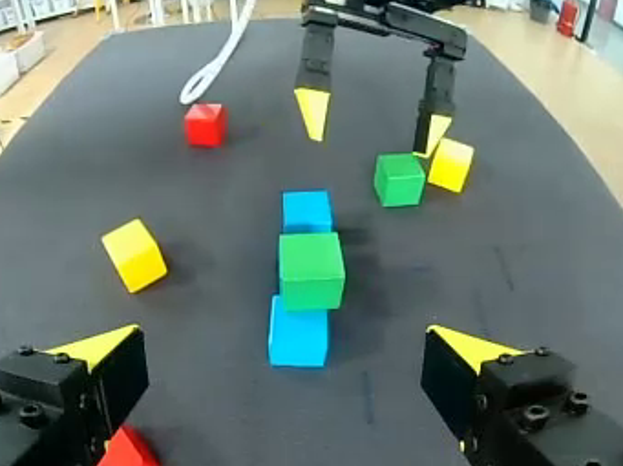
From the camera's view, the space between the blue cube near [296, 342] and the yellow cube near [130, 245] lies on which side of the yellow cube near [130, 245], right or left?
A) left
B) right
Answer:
B
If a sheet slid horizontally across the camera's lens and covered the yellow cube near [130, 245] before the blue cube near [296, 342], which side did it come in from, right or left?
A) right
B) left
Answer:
B
